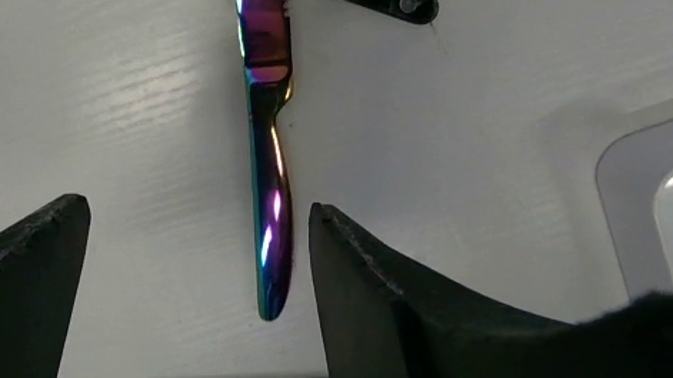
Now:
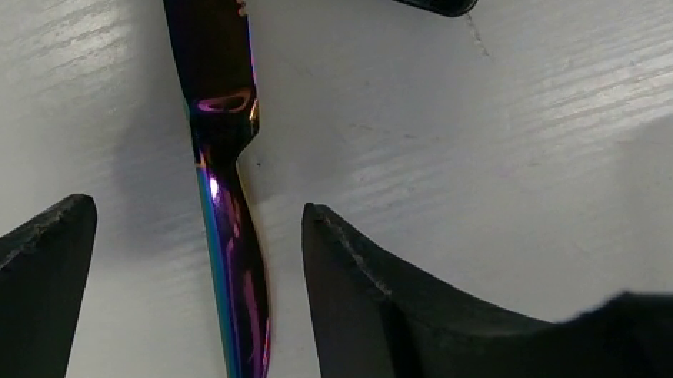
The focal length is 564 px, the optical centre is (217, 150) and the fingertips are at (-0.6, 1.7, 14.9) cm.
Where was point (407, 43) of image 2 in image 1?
[393, 43]
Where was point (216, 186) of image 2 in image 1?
[260, 135]
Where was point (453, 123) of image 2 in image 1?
[424, 100]
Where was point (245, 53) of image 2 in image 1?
[287, 40]
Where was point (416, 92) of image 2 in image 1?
[399, 77]
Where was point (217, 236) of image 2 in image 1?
[258, 174]
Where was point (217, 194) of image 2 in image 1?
[261, 142]
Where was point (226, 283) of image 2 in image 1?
[260, 215]
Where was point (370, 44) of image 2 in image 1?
[368, 43]
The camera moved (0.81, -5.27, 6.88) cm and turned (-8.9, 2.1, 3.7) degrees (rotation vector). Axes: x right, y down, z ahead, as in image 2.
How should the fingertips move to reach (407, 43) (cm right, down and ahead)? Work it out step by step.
In image 1: (393, 43)
Lens distortion: small
Corrected for the turn = (393, 43) rotated by (8.9, -2.1, -3.7) degrees = (367, -61)
Parallax in y = -61 − 43 = -104 px
Pixels from centre = -61 − 150 = -211 px
Depth = (focal length × move down − pixels from centre × move ahead) ÷ parallax = (564 × (-5.27) − (-211) × 6.88) ÷ (-104) = (-2972.28 − (-1451.68)) ÷ (-104) = -1520.6 ÷ (-104) = 14.6 cm
Right of the camera = (x − centre x) × depth ÷ focal length = (407 − 217) × 14.6 ÷ 564 = 4.9 cm
Down from the camera = (y − centre y) × depth ÷ focal length = (43 − 150) × 14.6 ÷ 564 = -2.8 cm
Offset = (right, down, depth) − fingertips = (4.9, -2.8, 14.6) − (-0.6, 1.7, 14.9) = (5.5, -4.5, -0.3) cm
Between the fingers? no
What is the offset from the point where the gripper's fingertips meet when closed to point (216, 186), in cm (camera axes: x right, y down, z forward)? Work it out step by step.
In image 1: (260, 135)
Lens distortion: small
Corrected for the turn = (260, 135) rotated by (8.9, -2.1, -3.7) degrees = (236, 44)
Parallax in y = 44 − 186 = -142 px
Pixels from centre = 44 − 150 = -106 px
Depth = (focal length × move down − pixels from centre × move ahead) ÷ parallax = (564 × (-5.27) − (-106) × 6.88) ÷ (-142) = (-2972.28 − (-729.28)) ÷ (-142) = -2243 ÷ (-142) = 15.8 cm
Right of the camera = (x − centre x) × depth ÷ focal length = (216 − 217) × 15.8 ÷ 564 = 0.0 cm
Down from the camera = (y − centre y) × depth ÷ focal length = (186 − 150) × 15.8 ÷ 564 = 1.0 cm
Offset = (right, down, depth) − fingertips = (0.0, 1.0, 15.8) − (-0.6, 1.7, 14.9) = (0.6, -0.7, 0.9) cm
Between the fingers? maybe
